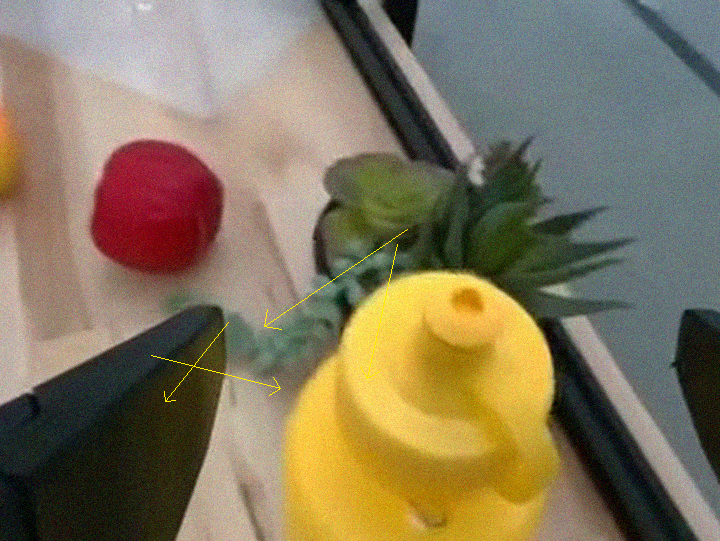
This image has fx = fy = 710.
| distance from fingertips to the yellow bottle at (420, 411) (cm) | 3.9 |
